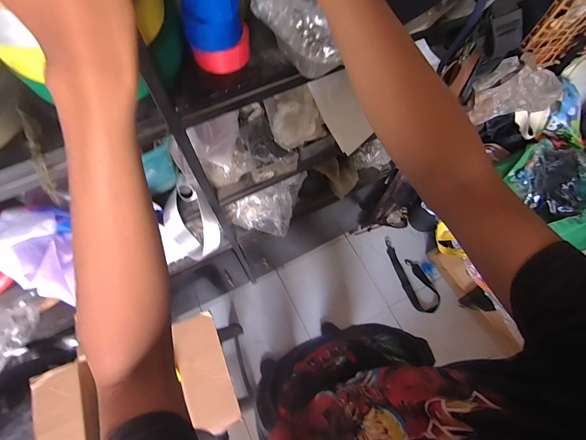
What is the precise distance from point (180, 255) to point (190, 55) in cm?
42.6

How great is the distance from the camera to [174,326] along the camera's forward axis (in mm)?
775

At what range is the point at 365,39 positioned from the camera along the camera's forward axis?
21.7 cm

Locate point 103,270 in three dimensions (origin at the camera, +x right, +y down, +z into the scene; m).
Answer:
(-0.130, 0.035, 0.212)

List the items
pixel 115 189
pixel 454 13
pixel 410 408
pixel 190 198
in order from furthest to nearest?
pixel 190 198, pixel 454 13, pixel 410 408, pixel 115 189

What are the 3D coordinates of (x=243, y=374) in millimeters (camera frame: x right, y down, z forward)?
(-199, 626, 1255)

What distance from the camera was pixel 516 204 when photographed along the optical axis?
10.31 inches

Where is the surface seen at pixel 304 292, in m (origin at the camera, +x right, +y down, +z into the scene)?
(0.055, 0.354, 1.510)

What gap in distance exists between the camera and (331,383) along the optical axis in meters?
0.478

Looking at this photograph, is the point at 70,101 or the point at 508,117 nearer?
the point at 70,101

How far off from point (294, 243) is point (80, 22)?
4.675ft

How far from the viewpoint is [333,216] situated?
1.589m

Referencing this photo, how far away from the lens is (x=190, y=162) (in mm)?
496

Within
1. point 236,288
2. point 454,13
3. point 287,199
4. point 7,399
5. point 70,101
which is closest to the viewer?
point 70,101

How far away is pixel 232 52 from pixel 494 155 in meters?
0.973

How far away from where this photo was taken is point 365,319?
146.4 cm

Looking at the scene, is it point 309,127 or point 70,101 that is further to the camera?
point 309,127

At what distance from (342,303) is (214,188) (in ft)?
3.456

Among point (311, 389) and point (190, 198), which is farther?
point (190, 198)

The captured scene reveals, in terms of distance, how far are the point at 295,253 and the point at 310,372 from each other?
1049 mm

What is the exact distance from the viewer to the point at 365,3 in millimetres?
205

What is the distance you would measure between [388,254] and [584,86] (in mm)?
948

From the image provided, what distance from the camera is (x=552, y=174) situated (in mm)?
964
